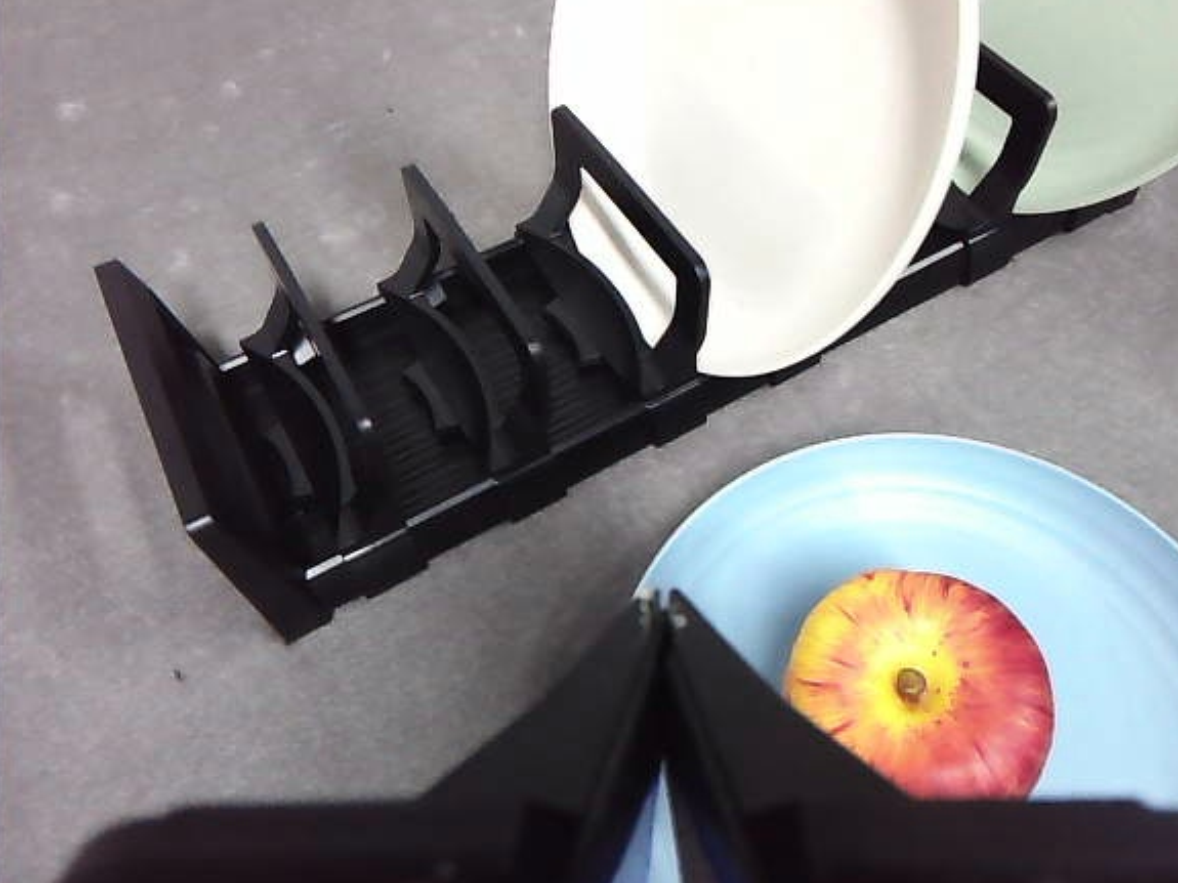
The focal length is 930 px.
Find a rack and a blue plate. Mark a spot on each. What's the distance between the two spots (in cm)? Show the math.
Rack: at (365, 437), depth: about 27.5 cm
Blue plate: at (1174, 718), depth: about 28.9 cm
Gap in the image plane: about 26.1 cm
Depth gap = 28.9 - 27.5 = 1.4 cm
Total distance = sqrt(gap in the image plane^2 + depth gap^2) = sqrt(26.1^2 + 1.4^2) = 26.1 cm
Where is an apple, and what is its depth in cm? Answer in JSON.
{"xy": [912, 666], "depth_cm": 23.5}
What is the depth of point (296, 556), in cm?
30.4
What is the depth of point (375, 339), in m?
0.378
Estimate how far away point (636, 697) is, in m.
0.100
